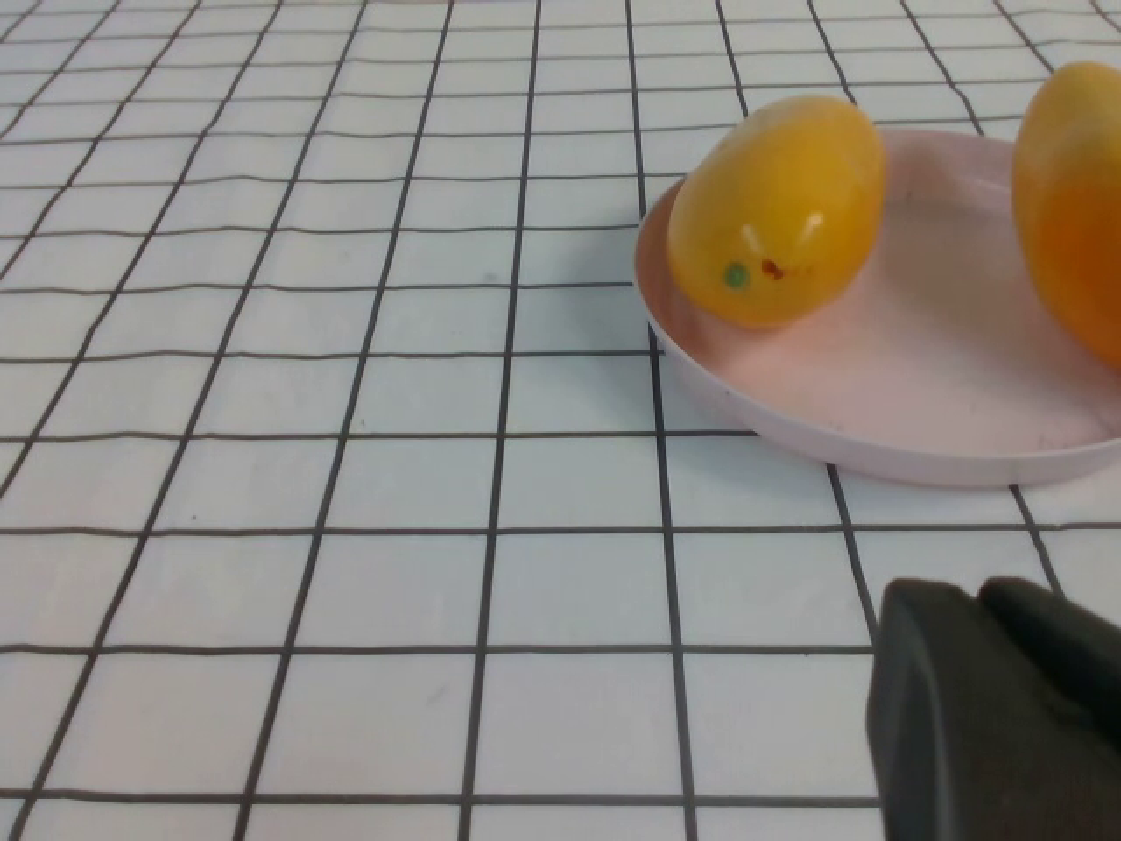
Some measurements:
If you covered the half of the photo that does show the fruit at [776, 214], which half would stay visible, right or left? Left
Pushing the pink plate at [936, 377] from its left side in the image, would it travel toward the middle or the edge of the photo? The edge
